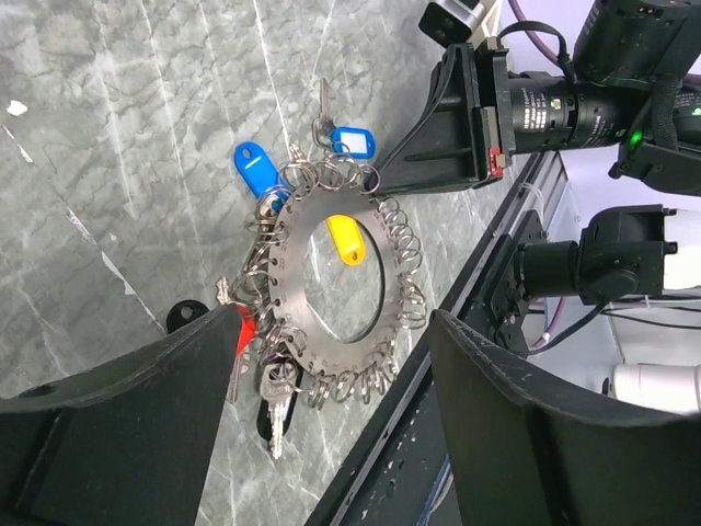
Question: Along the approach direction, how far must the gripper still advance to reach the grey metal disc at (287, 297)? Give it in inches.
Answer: 2.7

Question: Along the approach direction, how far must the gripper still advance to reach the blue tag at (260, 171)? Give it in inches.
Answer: 4.7

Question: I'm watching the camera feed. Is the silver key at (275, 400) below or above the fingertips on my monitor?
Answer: Below.

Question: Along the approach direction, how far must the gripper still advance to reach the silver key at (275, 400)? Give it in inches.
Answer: 0.6

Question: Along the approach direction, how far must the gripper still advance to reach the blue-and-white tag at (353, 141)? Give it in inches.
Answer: 7.4

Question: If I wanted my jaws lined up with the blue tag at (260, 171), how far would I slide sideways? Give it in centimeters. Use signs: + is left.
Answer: 4.8

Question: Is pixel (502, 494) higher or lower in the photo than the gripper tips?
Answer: Lower.

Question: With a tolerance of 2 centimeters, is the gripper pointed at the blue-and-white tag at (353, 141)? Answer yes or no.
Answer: No.

